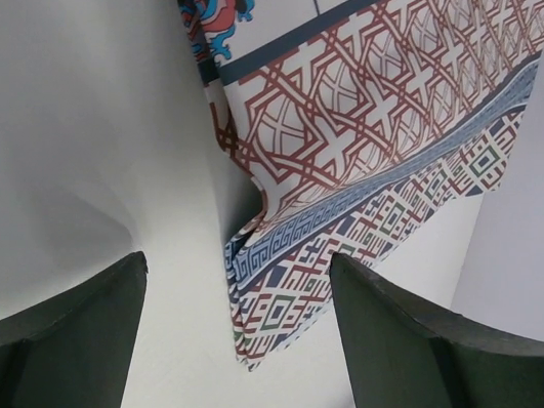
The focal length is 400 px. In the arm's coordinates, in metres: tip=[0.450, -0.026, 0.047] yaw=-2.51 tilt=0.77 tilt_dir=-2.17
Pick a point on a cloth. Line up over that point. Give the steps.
Cloth: pixel (367, 83)
Where the gripper would land: (186, 221)
Gap right in the image ≈ 0.087 m
Gap up in the image ≈ 0.042 m
Image right, in the arm's axes = (cos(yaw), sin(yaw)) = (cos(-2.51), sin(-2.51)) = (-0.807, -0.590)
Image up, in the arm's axes = (-sin(yaw), cos(yaw)) = (0.590, -0.807)
Move = gap right * image right + gap up * image up = 0.087 * (-0.807, -0.590) + 0.042 * (0.590, -0.807) = (-0.045, -0.085) m
Target = tip + move = (0.450, -0.026) + (-0.045, -0.085) = (0.405, -0.111) m
Distance to move = sqrt((-0.045)^2 + (-0.085)^2) = 0.096 m
Lined up before the move (within 0.02 m)? 0.096 >= 0.02, so no
